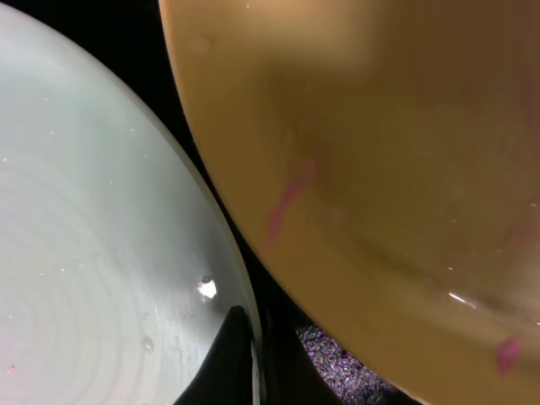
depth from camera for the spot at (275, 86)
Answer: 84 millimeters.
How far into the scene is the spot at (71, 290), counting from the camera?
Answer: 108 millimeters.
Roughly how far is the spot at (453, 165) from the spot at (275, 86) in the actual scene?
Answer: 45 millimeters.
How far does the camera sit from the spot at (276, 277)?
Answer: 88 millimeters.
I'm trying to figure out if the spot at (176, 323) or the spot at (453, 165) is closer to the camera. Which?
Answer: The spot at (453, 165).
